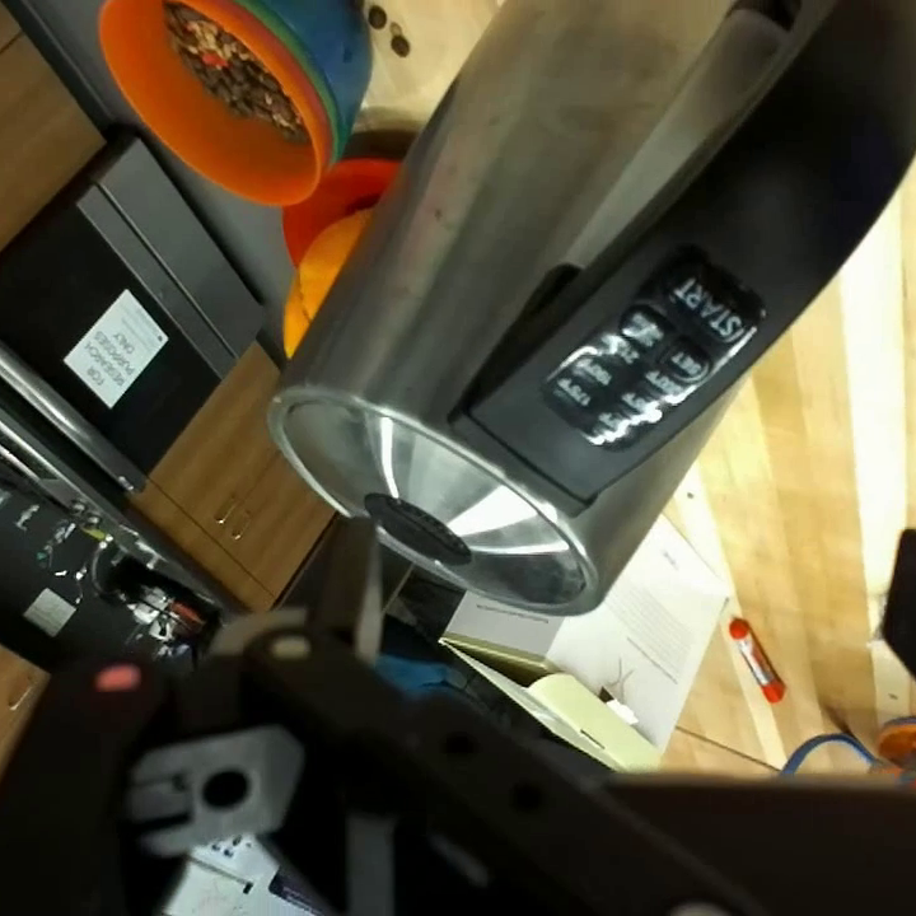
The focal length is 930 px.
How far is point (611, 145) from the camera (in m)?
0.268
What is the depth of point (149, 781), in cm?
9.3
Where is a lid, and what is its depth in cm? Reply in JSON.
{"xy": [481, 532], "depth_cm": 26.6}
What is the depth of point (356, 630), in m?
0.125
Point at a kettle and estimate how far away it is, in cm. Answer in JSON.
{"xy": [486, 405], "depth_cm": 23.2}
